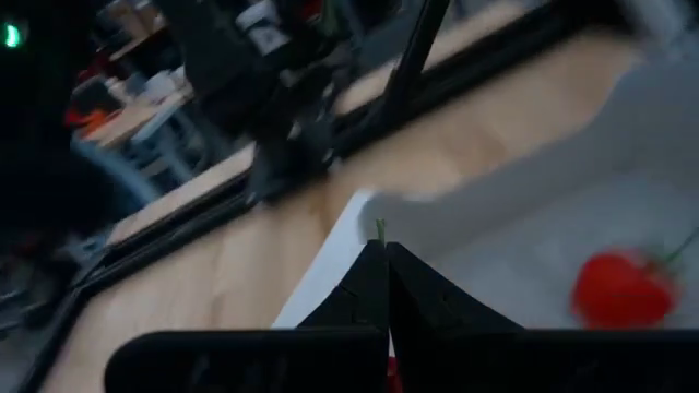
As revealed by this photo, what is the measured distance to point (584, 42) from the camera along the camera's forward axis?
36.4 centimetres

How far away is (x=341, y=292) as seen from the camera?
0.073 metres

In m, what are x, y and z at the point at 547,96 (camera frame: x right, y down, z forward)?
(0.187, -0.098, 0.334)

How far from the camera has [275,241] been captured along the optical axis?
0.386 m

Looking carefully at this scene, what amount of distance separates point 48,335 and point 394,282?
0.559 m

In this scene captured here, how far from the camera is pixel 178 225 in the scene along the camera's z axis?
50.2cm

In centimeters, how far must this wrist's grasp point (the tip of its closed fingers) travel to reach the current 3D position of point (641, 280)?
13.6

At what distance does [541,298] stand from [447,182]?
0.139m

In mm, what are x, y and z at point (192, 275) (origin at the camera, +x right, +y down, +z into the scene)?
(-190, 91, 420)

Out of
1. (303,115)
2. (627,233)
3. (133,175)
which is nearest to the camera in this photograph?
(627,233)

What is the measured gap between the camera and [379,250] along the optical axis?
9.7 cm

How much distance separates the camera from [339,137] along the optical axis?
42.7 cm

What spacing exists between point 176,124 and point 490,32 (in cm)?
144.8

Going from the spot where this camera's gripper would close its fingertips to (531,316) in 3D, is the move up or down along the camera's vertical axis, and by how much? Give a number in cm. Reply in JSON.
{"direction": "down", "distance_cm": 4.7}

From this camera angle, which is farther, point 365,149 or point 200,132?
point 200,132

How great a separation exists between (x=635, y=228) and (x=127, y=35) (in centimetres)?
461.2

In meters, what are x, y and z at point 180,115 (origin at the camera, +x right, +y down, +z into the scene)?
(-0.770, -0.380, 1.581)

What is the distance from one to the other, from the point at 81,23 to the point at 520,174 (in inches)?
9.82

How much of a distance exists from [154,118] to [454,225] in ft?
5.011

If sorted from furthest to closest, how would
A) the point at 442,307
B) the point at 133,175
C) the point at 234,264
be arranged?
the point at 133,175
the point at 234,264
the point at 442,307

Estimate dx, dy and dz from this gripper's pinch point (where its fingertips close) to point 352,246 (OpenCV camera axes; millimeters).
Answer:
(-10, 22, 201)

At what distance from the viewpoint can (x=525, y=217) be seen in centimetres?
23.7

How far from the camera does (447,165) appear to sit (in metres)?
0.336

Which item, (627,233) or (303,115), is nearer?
(627,233)

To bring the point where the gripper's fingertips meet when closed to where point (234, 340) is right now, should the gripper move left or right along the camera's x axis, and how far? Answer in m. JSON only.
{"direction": "left", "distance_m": 0.022}

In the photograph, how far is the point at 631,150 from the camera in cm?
21.6
